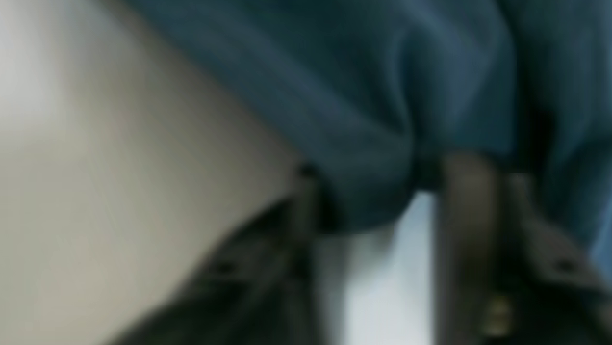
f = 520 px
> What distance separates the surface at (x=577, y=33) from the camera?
4.1 inches
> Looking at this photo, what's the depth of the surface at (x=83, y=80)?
4.0 inches
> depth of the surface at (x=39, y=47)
4.0 inches
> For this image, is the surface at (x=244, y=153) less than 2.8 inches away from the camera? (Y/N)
N
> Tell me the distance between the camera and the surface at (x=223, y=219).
4.2 inches
